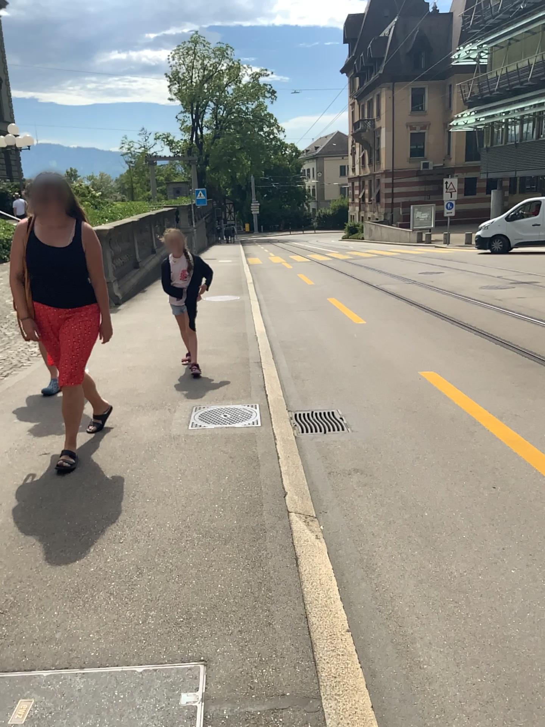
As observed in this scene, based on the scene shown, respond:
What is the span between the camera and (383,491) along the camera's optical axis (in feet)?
11.0

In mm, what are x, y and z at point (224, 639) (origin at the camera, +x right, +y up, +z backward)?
(-161, -971, -2090)

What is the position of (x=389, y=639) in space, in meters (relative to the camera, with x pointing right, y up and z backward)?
(0.42, -1.02, -2.19)

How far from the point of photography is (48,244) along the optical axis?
3.51m

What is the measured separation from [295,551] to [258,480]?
0.75 meters

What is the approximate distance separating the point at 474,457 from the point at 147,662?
7.94 ft

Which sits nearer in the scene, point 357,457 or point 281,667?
point 281,667

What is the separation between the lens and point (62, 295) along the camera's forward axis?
3.60 metres

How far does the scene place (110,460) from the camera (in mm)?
3678

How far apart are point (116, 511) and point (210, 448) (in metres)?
0.90

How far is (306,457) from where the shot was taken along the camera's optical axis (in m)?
3.93

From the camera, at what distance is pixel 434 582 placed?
2521mm

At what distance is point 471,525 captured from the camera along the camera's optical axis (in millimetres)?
2941

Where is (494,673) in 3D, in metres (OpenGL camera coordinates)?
(0.74, -1.05, -2.01)

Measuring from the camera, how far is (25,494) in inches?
127

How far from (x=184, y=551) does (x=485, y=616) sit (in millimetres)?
1244

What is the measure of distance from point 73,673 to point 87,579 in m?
0.56

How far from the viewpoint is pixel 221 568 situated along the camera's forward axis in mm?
2520

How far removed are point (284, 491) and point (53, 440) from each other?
1.76 m
